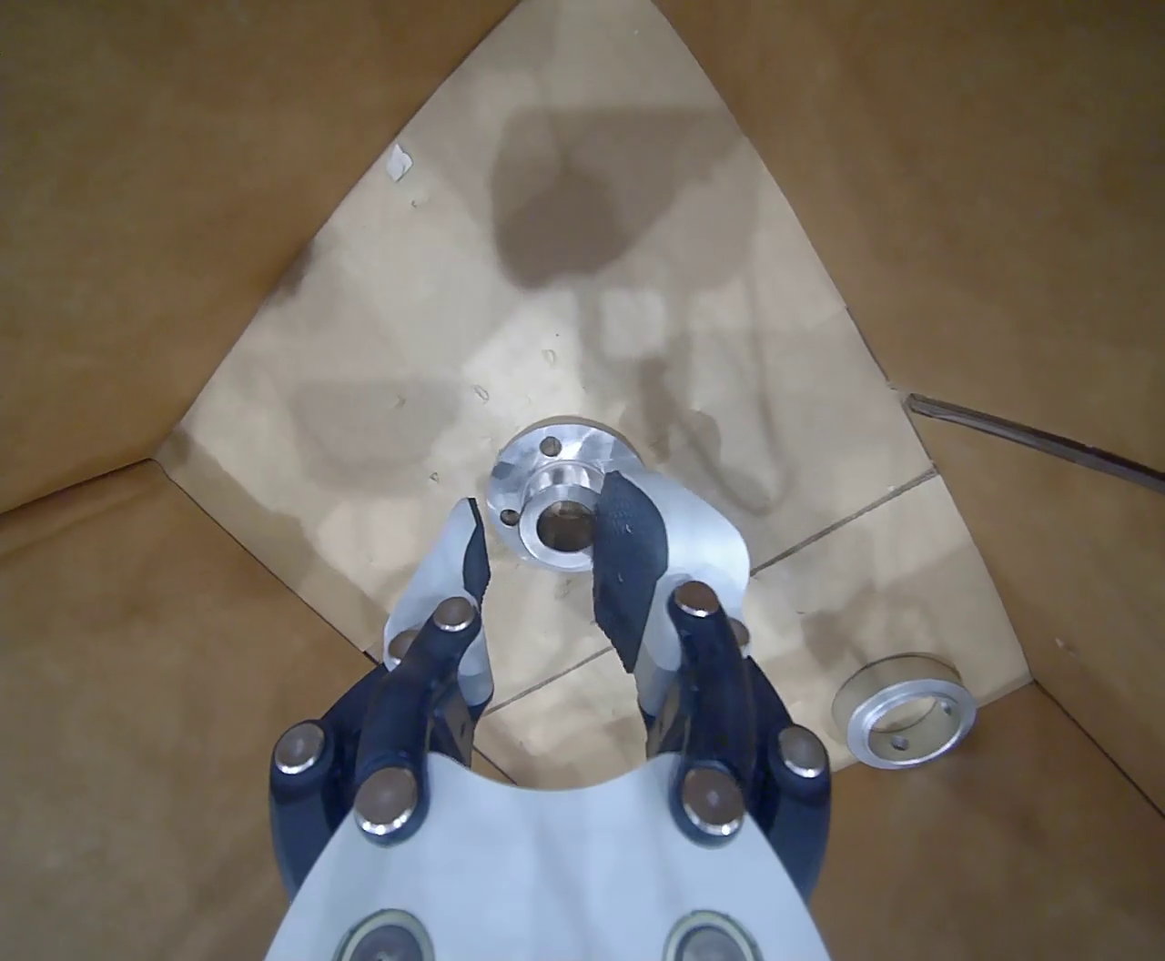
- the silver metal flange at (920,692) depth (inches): 6.5
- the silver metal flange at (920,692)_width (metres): 0.050
